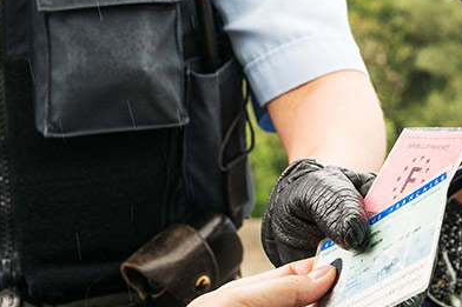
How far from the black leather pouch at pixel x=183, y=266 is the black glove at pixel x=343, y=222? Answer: 16.0 inches
